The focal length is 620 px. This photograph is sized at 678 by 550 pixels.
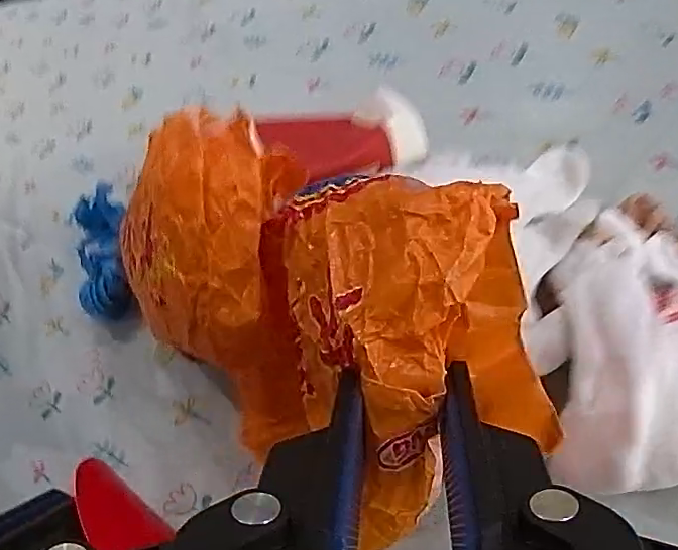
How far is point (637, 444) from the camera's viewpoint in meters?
0.162

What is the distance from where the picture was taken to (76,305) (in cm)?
30.6

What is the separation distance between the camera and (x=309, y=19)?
1.265 ft

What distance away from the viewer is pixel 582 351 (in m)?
0.183

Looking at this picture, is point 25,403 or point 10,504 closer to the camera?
point 10,504

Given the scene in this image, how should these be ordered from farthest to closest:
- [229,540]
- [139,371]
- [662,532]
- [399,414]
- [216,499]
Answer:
[139,371] → [216,499] → [662,532] → [399,414] → [229,540]

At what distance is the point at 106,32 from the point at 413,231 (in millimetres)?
420

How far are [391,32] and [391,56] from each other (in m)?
0.024

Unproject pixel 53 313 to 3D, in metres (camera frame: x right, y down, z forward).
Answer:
(-0.151, 0.022, 0.307)

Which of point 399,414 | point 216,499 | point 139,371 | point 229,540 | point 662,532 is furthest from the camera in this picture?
point 139,371

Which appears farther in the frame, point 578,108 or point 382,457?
point 578,108

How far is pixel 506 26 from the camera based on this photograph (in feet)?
1.094

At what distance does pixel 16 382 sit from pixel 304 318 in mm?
221

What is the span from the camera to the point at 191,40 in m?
0.409

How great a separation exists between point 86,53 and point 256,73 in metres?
0.175

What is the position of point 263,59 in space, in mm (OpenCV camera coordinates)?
(-49, -133, 374)

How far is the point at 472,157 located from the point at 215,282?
0.533ft

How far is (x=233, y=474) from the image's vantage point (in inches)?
9.34

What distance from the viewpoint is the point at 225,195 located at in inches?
6.92

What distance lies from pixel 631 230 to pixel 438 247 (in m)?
0.114

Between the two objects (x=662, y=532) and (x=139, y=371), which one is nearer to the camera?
(x=662, y=532)

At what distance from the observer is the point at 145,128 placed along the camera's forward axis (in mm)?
367

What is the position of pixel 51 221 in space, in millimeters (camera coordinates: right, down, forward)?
(-172, -30, 346)
